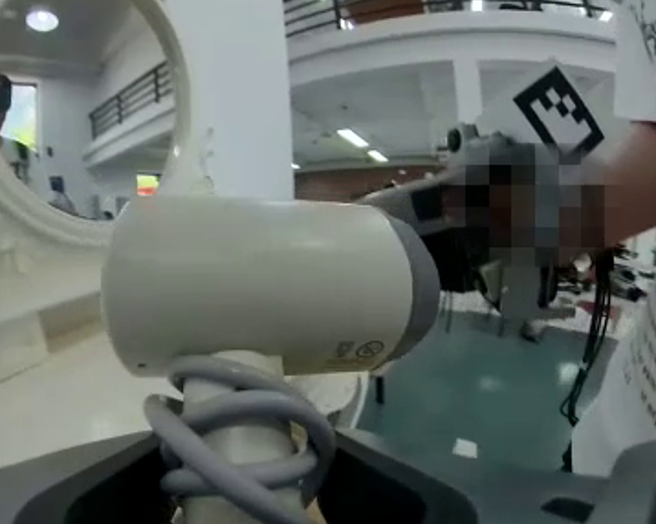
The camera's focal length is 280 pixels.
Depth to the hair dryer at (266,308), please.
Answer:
7.8 cm.
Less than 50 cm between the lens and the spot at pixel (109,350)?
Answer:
Yes.
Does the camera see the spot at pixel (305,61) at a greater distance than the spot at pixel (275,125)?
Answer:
Yes.
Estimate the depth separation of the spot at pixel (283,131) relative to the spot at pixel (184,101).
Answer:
59.8 cm.
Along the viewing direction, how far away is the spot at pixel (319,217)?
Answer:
9.7 cm.
